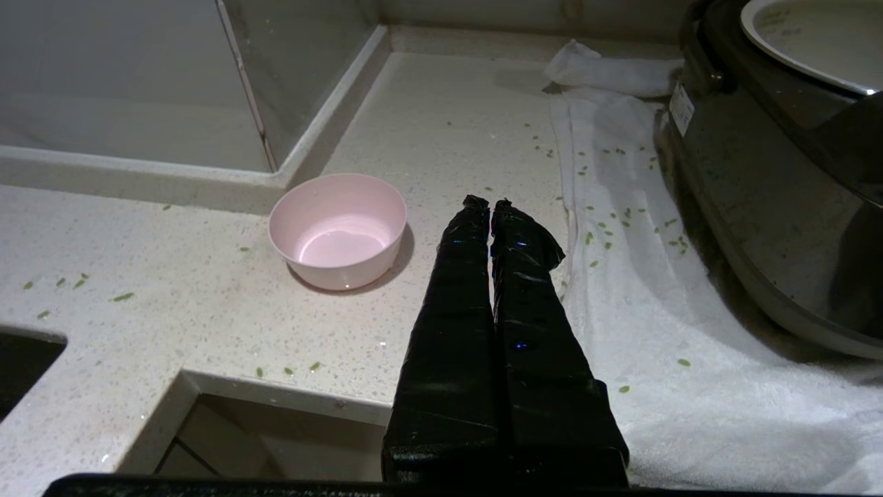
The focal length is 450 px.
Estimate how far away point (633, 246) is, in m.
0.428
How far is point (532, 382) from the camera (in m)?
0.077
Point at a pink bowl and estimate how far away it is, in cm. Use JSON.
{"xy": [339, 218], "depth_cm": 44.0}
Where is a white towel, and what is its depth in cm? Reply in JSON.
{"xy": [749, 409], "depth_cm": 31.7}
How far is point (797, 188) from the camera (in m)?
0.287
